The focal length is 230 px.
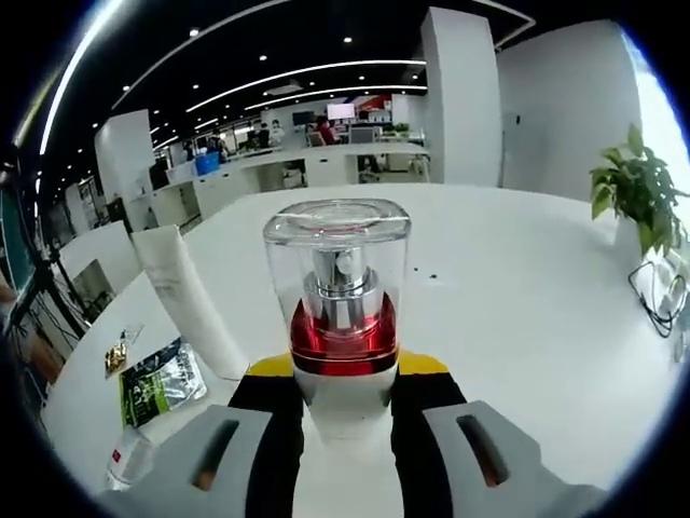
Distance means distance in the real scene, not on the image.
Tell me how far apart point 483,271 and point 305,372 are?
0.352 metres

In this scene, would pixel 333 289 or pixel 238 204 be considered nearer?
pixel 333 289

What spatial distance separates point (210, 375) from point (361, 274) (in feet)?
0.840

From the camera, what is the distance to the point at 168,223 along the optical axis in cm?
275.4

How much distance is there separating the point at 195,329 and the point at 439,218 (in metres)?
0.527

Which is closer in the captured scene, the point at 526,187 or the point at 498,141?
the point at 498,141

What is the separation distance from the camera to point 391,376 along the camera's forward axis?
7.5cm

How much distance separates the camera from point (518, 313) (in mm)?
241

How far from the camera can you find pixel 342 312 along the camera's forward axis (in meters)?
0.068

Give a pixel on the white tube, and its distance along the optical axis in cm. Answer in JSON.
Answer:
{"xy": [185, 300], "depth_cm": 12.9}

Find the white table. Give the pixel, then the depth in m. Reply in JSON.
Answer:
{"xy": [518, 313], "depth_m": 0.241}

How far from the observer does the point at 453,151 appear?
2026 mm

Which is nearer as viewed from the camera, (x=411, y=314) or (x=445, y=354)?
(x=445, y=354)

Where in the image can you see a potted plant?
[638, 200]

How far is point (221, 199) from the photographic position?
241.6 centimetres

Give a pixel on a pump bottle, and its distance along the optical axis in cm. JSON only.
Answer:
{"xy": [340, 313], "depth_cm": 6.8}

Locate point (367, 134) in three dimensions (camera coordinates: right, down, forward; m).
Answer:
(0.329, -1.951, 3.329)

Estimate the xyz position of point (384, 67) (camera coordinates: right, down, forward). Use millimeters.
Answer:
(943, -4698, 4240)

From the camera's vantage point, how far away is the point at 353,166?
7.974 feet

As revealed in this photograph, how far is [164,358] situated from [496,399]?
0.405m

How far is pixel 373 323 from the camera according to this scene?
0.229ft
